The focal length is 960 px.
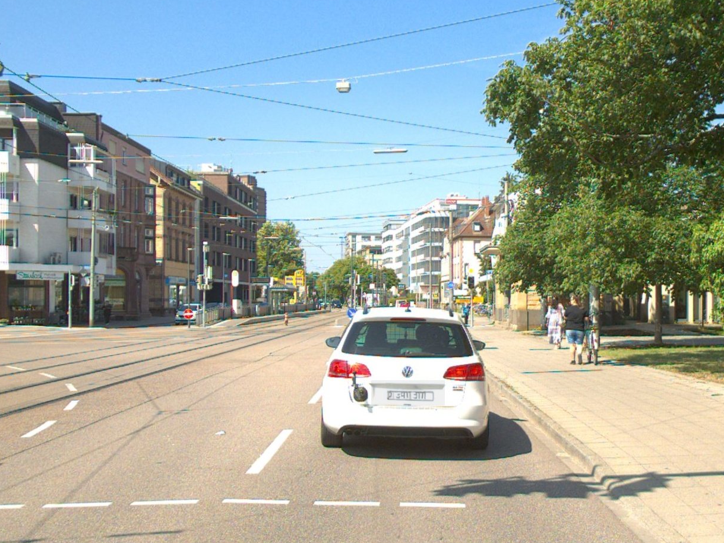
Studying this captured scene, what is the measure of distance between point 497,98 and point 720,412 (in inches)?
344

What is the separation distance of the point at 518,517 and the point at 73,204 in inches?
2605

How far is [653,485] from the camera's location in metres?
7.75

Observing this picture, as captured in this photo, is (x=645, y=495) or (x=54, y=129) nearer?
(x=645, y=495)

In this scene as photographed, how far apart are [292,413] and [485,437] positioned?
3.92 metres

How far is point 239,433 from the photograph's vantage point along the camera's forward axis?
11.2 m

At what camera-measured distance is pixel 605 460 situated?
28.7 ft

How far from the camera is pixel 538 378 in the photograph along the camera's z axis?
690 inches

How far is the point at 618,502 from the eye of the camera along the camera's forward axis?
7.21 meters

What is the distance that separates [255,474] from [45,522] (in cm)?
195

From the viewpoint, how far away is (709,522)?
639 centimetres

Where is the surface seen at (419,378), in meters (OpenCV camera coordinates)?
(0.56, 0.99, 9.34)

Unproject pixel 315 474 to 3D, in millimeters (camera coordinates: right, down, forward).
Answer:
(-404, 1684, 8325)

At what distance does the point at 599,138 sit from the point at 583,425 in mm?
10435

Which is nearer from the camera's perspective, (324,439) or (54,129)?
(324,439)

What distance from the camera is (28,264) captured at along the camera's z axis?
61.2 m

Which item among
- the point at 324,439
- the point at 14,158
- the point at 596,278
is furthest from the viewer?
the point at 14,158

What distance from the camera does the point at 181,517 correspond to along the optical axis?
672 cm

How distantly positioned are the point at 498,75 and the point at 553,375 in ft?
18.7

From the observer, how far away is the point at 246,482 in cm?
793

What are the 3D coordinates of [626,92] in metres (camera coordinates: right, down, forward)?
(4.55, -2.93, 16.33)

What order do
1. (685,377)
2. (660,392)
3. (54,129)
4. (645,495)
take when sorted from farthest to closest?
1. (54,129)
2. (685,377)
3. (660,392)
4. (645,495)

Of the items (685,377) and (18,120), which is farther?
(18,120)
